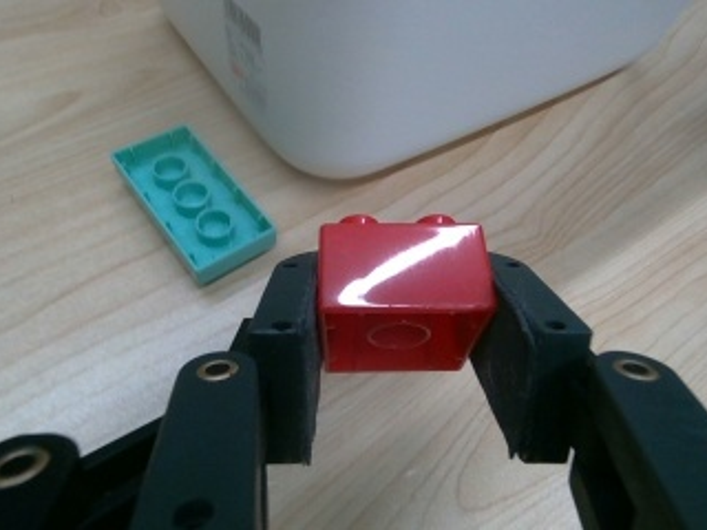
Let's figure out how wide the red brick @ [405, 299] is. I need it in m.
0.033 metres
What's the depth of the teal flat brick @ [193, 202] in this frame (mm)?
178 millimetres
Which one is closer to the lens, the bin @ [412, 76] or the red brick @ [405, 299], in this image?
the red brick
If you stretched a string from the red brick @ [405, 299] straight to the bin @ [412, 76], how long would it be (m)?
0.098 metres
